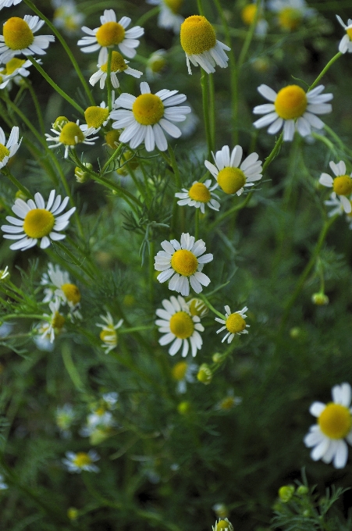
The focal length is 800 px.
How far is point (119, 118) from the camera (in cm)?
20.2
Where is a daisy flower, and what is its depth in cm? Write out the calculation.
Pixel: (293, 110)
Endpoints: (254, 113), (331, 106)
Apparent size = √((331 - 254)² + (113 - 106)²) = 77 px
Real size ≈ 1.9 cm
Depth = focal length × real size / apparent size = 800 × 1.9 / 77 = 19.7 cm
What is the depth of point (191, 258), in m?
0.214
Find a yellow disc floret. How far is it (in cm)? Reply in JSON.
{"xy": [197, 35], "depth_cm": 20.5}
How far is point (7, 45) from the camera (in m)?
0.214
